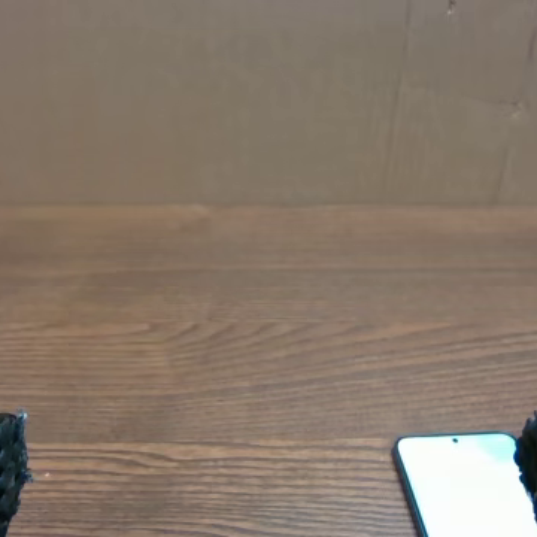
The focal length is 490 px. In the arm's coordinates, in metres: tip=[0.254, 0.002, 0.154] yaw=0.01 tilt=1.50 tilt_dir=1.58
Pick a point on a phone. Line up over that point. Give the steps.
Phone: at (470, 501)
Where the gripper would land: below the picture
Offset right in the picture: about 0.119 m
Offset up in the picture: about 0.100 m
Picture right, in the arm's axes = (cos(yaw), sin(yaw)) = (cos(0.01), sin(0.01)) = (1.000, 0.010)
Picture up, in the arm's axes = (-sin(yaw), cos(yaw)) = (-0.010, 1.000)
Move = offset right * picture right + offset up * picture up = 0.119 * (1.000, 0.010) + 0.100 * (-0.010, 1.000) = (0.118, 0.101) m
Goal = tip + move = (0.254, 0.002) + (0.118, 0.101) = (0.372, 0.103) m
Distance to move = sqrt(0.118^2 + 0.101^2) = 0.155 m
Lined up to begin with (within 0.02 m)? 0.155 >= 0.02, so no
